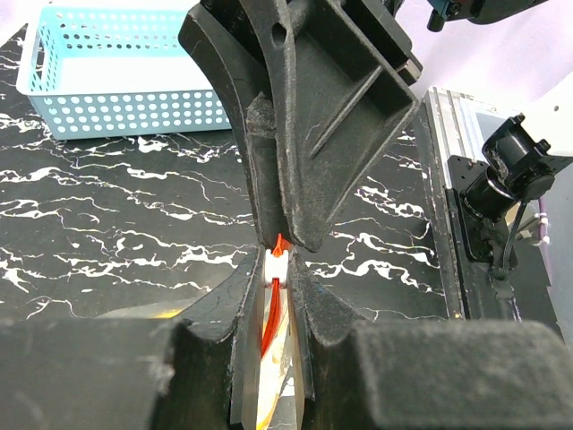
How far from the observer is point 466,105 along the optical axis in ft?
2.223

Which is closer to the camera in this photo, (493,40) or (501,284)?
(501,284)

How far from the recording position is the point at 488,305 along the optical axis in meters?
0.435

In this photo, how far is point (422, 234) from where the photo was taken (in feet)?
1.585

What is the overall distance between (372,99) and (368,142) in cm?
2.0

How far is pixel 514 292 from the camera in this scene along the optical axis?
450 millimetres

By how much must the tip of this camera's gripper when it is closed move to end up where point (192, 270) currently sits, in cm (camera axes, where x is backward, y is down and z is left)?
(-24.9, 4.2, 9.8)

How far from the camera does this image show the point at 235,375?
6.3cm

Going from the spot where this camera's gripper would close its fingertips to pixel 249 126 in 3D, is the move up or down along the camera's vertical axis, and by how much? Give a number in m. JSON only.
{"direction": "up", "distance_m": 0.058}

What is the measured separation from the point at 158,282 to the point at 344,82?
0.313 m

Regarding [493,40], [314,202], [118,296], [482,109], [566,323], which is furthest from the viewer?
[482,109]

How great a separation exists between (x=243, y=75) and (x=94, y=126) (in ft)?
1.273

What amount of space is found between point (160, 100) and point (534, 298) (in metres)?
0.550

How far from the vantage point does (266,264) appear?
0.137 m

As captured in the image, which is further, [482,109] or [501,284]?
[482,109]

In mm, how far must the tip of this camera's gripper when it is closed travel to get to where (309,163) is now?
44

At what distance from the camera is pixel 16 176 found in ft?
1.415

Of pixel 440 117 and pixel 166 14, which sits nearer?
pixel 166 14

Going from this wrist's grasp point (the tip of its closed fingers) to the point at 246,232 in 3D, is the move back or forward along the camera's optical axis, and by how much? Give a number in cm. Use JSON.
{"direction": "forward", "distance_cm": 28.9}

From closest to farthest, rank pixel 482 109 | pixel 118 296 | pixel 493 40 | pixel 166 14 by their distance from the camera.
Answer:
pixel 118 296
pixel 166 14
pixel 493 40
pixel 482 109

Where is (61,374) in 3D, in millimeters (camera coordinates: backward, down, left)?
(-31, 14, 19)

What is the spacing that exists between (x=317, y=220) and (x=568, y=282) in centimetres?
52.3

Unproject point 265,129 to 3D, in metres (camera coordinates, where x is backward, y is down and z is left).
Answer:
(-0.152, -0.038, 0.006)

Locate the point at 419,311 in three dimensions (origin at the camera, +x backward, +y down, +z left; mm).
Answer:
(-415, 111, -166)

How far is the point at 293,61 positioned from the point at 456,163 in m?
0.523

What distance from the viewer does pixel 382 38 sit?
148 millimetres

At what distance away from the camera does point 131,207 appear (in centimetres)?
43.2
